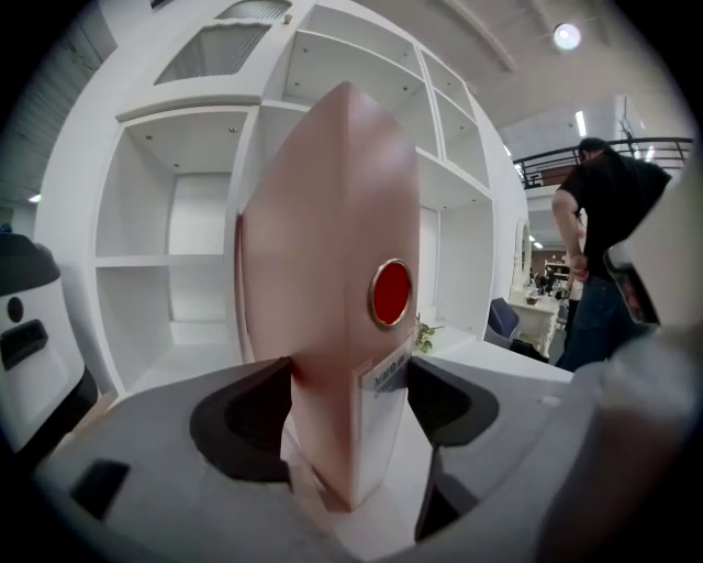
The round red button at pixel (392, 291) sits 0.06 m from the camera.
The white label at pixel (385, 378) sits 0.06 m from the camera.
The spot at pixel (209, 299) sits 0.37 m from the camera.
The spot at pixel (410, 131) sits 0.39 m from the camera.
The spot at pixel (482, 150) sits 0.42 m from the camera.
